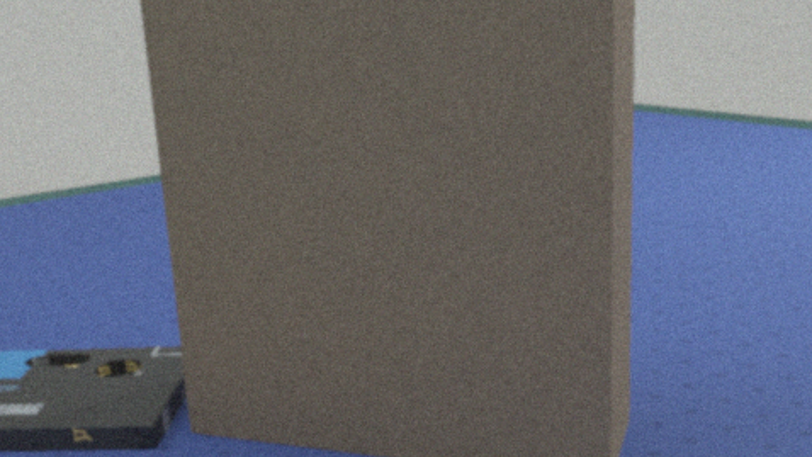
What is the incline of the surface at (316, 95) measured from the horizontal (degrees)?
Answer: 90 deg
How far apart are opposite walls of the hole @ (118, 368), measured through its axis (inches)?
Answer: 0.8 inches
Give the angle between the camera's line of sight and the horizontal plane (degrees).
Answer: 14 deg
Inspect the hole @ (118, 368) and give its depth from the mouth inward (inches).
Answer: 0.3 inches
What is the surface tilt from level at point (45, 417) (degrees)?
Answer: 0 deg
